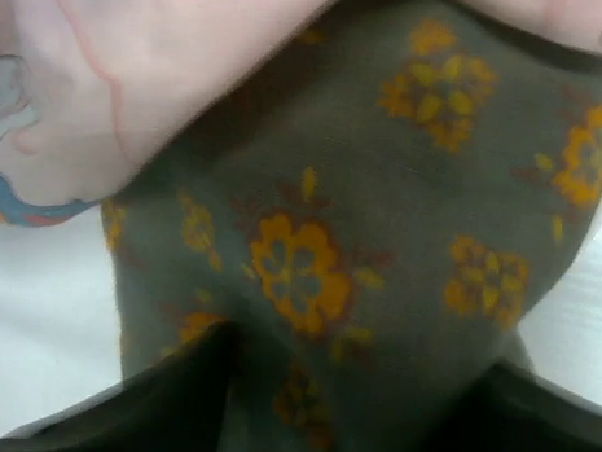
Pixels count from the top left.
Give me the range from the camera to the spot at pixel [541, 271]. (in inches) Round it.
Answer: 5 in
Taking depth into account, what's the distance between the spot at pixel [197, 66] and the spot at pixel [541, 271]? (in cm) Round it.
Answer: 9 cm
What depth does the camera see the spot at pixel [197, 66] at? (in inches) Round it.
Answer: 4 in
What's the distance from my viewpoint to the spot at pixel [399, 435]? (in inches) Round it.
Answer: 5 in
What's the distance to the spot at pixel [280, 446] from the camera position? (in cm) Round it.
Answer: 13 cm
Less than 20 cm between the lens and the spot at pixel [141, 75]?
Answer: Yes
